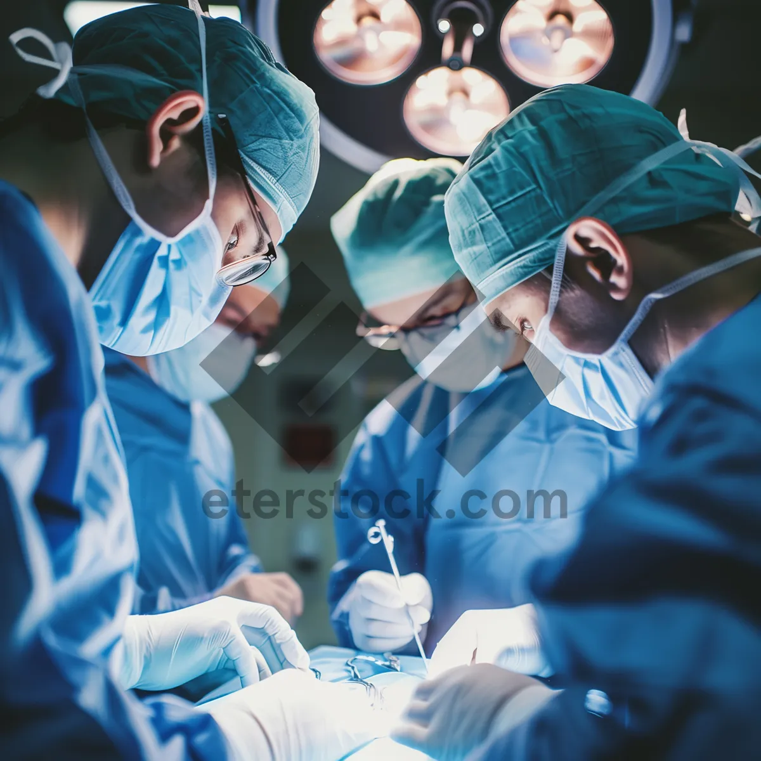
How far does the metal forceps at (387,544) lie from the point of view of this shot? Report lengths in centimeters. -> 87.4 centimeters or so.
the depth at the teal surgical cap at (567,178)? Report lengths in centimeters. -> Its depth is about 81.9 centimeters.
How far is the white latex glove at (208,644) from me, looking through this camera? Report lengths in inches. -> Approximately 32.7 inches.
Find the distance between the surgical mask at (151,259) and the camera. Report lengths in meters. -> It's about 0.791 meters away.
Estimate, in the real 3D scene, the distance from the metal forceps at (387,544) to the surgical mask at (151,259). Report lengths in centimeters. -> That's roughly 33.1 centimeters.
